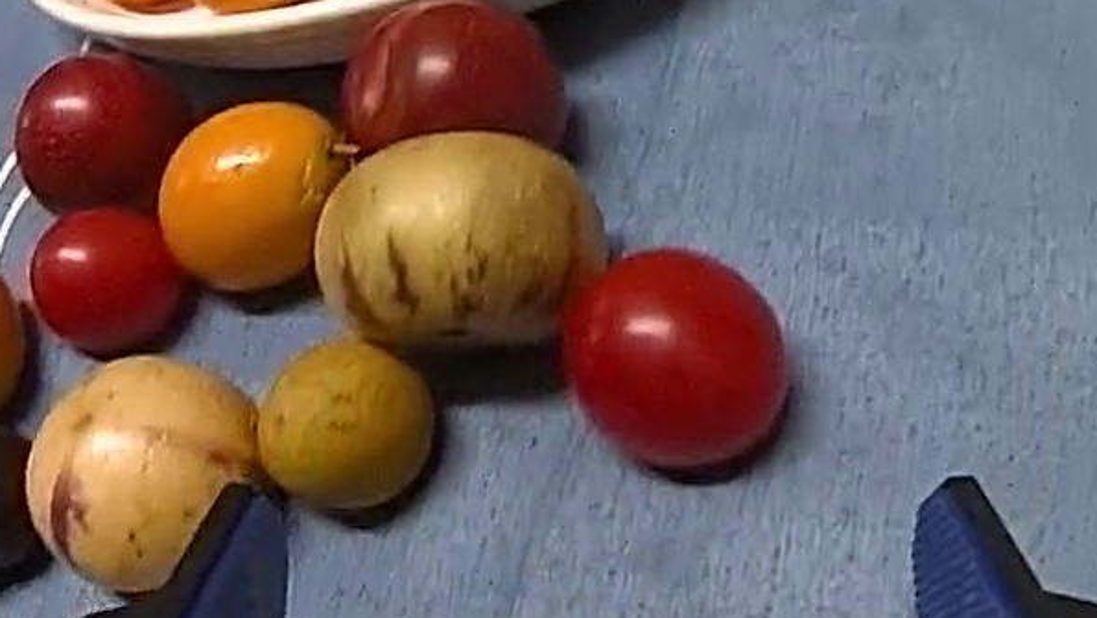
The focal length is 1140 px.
Question: In a swap of the red tomato at (670, 342) and the tan speckled fruit at (146, 441), is the red tomato at (670, 342)'s trip across the image toward the right or left?
Answer: left

Question: If someone blew on the tan speckled fruit at (146, 441) from the side facing the middle of the photo, which way would it drift in the image, left or right?
Answer: left

